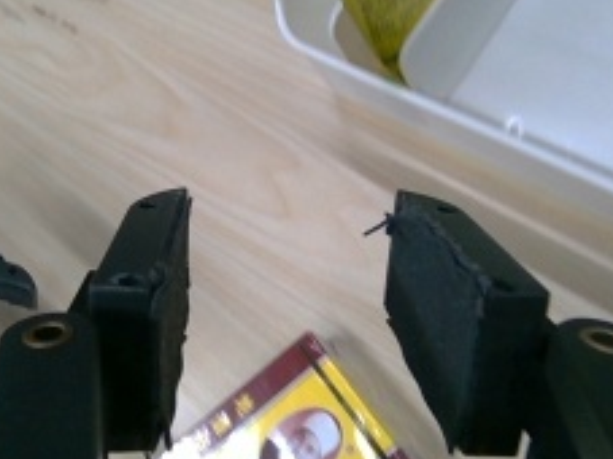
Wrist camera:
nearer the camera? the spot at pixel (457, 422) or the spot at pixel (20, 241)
spot at pixel (457, 422)
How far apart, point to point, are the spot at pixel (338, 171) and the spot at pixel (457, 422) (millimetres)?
183
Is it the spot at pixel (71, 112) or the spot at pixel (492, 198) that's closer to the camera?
spot at pixel (492, 198)
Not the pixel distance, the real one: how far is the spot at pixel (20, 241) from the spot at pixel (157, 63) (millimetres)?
123
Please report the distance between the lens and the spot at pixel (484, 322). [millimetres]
73
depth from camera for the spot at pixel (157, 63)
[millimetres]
306
